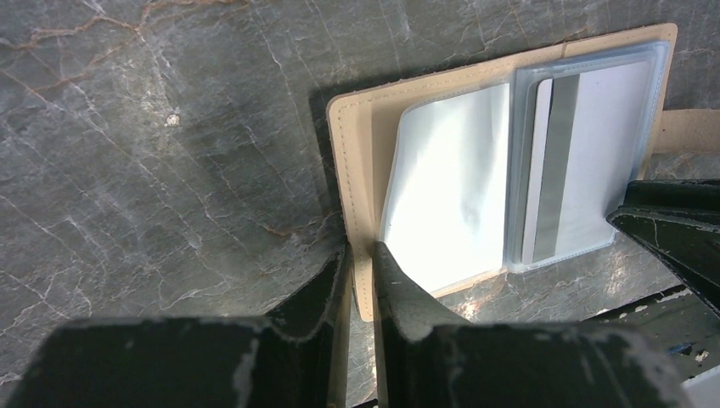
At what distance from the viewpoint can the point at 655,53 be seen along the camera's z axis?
15.7cm

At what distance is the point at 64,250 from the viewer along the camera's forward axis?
0.117 meters

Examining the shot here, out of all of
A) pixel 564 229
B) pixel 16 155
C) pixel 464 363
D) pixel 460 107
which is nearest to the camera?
pixel 464 363

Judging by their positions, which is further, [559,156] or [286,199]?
[559,156]

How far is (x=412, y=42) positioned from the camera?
126 mm

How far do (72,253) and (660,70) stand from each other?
0.239 metres

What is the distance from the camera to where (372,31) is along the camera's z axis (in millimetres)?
121

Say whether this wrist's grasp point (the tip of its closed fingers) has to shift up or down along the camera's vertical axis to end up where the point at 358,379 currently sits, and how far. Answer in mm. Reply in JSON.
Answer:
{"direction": "down", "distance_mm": 70}

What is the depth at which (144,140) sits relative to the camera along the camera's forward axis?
11.2cm

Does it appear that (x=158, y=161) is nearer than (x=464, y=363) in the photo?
No

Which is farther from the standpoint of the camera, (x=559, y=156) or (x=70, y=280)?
(x=559, y=156)

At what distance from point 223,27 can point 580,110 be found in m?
0.138

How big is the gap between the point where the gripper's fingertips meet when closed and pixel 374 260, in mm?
19

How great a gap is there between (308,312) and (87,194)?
0.277 feet

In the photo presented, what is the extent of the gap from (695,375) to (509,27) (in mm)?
368

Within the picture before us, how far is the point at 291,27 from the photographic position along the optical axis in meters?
0.112

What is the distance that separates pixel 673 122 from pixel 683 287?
0.152 metres

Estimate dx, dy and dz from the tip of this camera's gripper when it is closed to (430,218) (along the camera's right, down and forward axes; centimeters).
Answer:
(2.9, -1.3, 0.4)

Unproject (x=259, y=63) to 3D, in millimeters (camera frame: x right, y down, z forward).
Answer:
(-33, -44, 113)

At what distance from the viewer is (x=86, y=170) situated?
0.360ft

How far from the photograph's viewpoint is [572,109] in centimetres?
14.8

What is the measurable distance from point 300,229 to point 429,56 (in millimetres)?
79

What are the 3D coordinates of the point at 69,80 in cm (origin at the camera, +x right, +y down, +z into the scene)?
(-8.1, -3.4, 10.0)

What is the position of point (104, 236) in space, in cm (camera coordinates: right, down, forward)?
(-8.6, 1.0, 11.9)

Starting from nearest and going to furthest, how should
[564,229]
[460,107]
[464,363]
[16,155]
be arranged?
[464,363] → [16,155] → [460,107] → [564,229]

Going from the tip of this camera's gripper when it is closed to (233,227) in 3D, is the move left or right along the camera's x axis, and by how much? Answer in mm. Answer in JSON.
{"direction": "left", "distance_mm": 46}

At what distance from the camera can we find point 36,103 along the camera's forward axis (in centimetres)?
9.9
